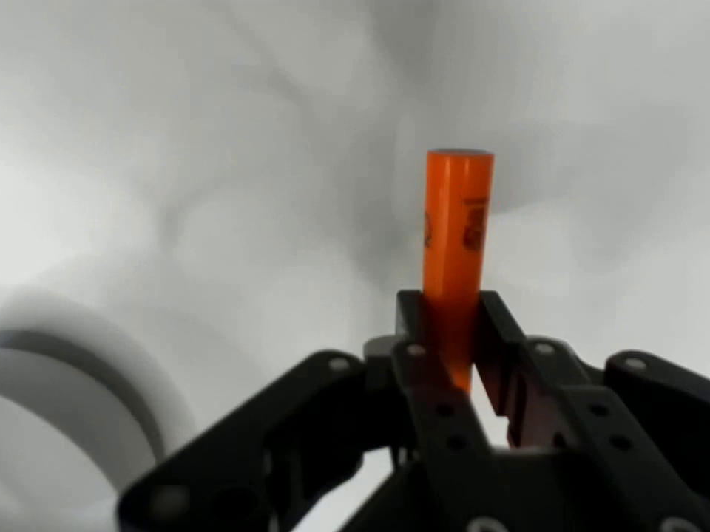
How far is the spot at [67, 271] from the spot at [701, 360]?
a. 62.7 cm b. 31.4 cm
b. 31.4 cm
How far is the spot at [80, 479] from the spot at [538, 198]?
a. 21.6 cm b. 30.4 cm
b. 30.4 cm
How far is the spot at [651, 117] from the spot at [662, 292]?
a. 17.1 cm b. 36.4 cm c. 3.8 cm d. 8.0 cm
d. 8.0 cm
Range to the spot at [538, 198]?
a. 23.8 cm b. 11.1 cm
a. 23.8 cm
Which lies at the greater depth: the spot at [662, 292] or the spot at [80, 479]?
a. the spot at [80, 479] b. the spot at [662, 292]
a. the spot at [80, 479]
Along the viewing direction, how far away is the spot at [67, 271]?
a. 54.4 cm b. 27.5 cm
b. 27.5 cm
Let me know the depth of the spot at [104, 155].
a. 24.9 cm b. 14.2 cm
a. 24.9 cm
